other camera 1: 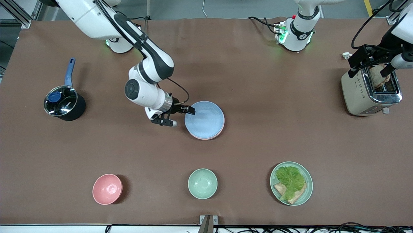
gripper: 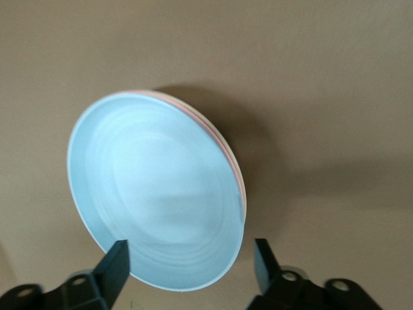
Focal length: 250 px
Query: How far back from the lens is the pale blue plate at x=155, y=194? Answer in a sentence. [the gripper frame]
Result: Along the camera's viewing axis, the pale blue plate at x=155, y=194 is 26.1 cm out.
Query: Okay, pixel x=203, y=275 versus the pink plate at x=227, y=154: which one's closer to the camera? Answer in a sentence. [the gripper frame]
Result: Comparing how far pixel x=203, y=275 and the pink plate at x=227, y=154 are from the camera, the nearer is the pink plate at x=227, y=154.
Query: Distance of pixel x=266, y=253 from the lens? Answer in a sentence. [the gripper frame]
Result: The z-distance from the camera to pixel x=266, y=253 is 13.2 cm.
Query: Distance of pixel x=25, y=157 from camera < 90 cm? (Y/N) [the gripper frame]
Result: Y
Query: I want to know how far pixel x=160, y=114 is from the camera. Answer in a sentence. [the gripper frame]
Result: From where the picture was taken, pixel x=160, y=114 is about 22.3 cm away.
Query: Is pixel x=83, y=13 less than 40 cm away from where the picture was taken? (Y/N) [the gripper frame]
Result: Y
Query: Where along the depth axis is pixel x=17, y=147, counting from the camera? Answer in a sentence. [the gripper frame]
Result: The distance between the camera and pixel x=17, y=147 comes out to 35.2 cm.
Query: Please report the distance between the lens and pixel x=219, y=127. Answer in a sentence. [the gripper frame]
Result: Along the camera's viewing axis, pixel x=219, y=127 is 22.8 cm out.
